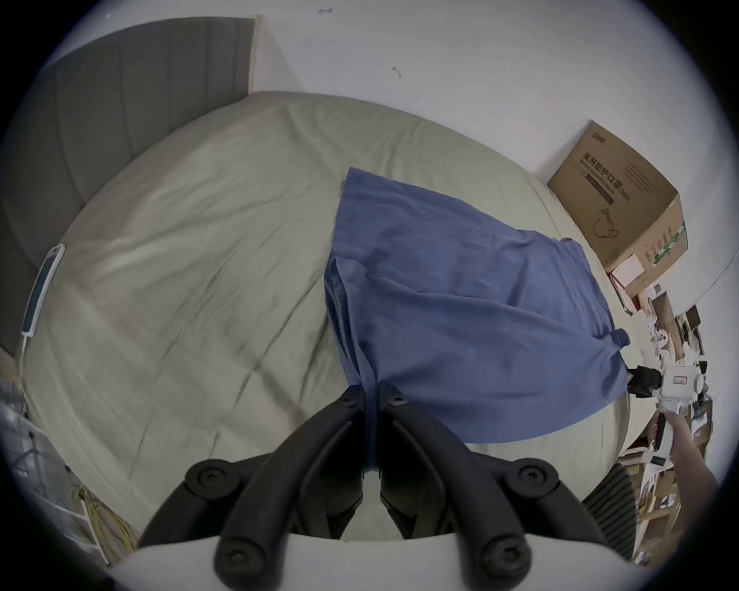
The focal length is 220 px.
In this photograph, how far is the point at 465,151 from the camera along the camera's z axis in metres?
0.570

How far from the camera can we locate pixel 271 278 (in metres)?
0.185

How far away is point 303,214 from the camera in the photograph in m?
0.234

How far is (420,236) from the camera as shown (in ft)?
0.847

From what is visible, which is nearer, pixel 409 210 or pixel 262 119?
pixel 409 210

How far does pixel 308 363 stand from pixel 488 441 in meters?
0.169

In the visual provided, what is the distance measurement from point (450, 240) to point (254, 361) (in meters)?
0.256

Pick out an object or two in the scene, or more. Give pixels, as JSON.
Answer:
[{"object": "phone", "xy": [44, 286]}]

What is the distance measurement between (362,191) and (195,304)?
9.28 inches

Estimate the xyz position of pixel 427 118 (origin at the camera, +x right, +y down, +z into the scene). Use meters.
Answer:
(0.242, -0.747, 0.727)

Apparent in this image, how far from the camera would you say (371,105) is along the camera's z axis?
0.644 metres

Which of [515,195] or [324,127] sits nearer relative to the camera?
[324,127]

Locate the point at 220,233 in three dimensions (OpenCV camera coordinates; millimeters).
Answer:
(-156, -65, 195)

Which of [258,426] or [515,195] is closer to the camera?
[258,426]

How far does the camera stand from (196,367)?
0.131m

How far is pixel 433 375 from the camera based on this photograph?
0.549 feet

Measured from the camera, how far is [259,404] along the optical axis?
0.133m

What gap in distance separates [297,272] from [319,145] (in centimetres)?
28.6
